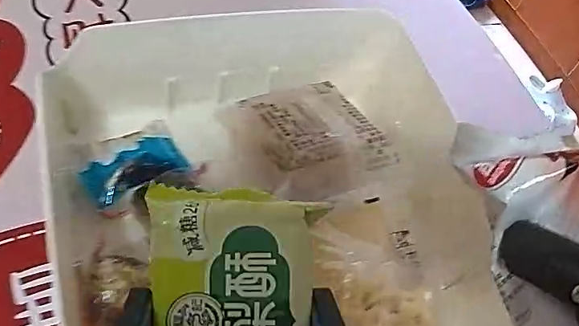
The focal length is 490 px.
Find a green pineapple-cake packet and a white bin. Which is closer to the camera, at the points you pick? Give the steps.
Green pineapple-cake packet: at (228, 318), depth ≈ 10.7 cm
White bin: at (98, 85), depth ≈ 31.6 cm
Depths: 10.7 < 31.6
Closer to the camera: green pineapple-cake packet
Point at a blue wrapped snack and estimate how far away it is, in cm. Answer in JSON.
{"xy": [130, 173], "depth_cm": 30.0}
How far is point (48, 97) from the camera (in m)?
0.260
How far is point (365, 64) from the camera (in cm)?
35.4
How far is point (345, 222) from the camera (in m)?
0.297
